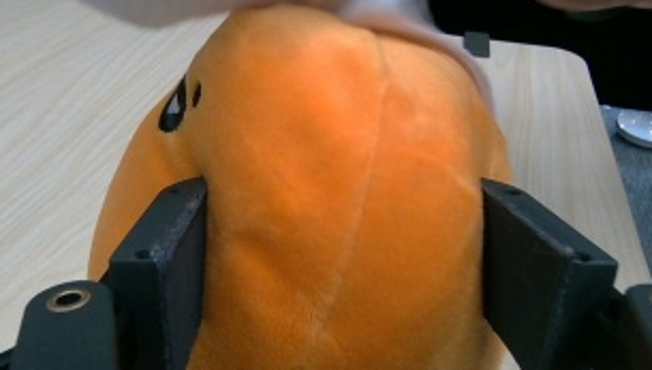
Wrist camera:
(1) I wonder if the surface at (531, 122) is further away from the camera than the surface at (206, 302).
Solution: Yes.
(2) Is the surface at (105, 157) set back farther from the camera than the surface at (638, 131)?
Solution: No.
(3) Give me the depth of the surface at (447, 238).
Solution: About 0.081 m.
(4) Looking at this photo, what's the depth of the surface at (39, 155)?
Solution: About 0.264 m.
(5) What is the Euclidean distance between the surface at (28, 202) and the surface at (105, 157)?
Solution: About 0.049 m.
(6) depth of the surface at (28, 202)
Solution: About 0.233 m.
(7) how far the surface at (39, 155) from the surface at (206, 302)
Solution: About 0.239 m.
